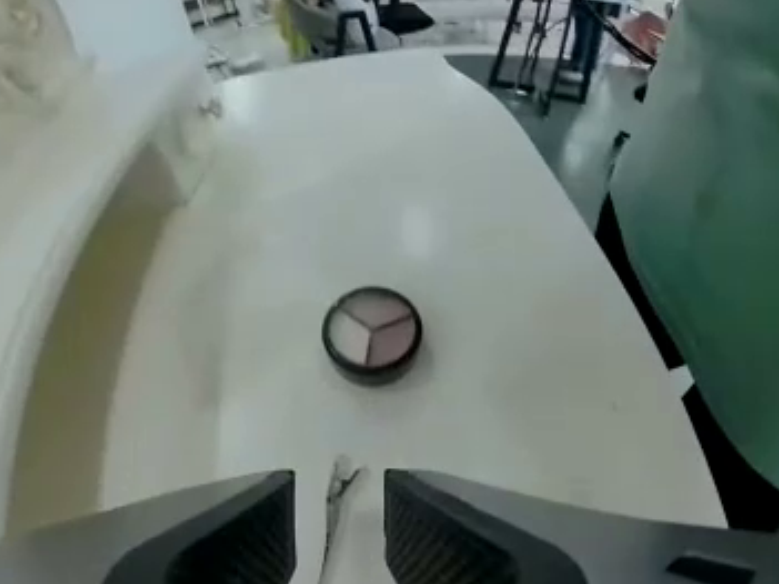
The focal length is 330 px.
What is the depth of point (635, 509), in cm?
11.2
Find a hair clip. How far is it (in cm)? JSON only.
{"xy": [329, 522], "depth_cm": 13.0}
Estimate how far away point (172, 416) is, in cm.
16.3
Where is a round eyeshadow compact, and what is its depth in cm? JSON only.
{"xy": [371, 336], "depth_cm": 15.9}
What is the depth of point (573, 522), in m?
0.06
